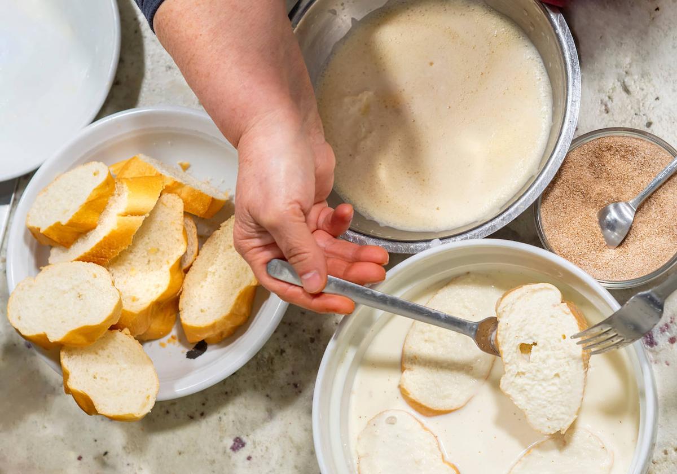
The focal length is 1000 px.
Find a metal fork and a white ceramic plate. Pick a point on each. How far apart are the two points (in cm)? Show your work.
Metal fork: pixel (398, 305), depth ≈ 62.9 cm
White ceramic plate: pixel (168, 149), depth ≈ 75.7 cm
Gap in the image plane ≈ 19.9 cm
Depth gap = 75.7 - 62.9 = 12.8 cm
Distance = sqrt(gap in the image plane^2 + depth gap^2) = sqrt(19.9^2 + 12.8^2) = 23.7 cm
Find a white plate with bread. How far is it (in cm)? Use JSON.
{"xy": [135, 263], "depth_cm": 71.7}
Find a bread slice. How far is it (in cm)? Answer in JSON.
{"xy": [542, 355], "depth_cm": 61.9}
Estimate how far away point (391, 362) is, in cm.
69.1
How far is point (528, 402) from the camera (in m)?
0.625
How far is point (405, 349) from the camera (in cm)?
67.9
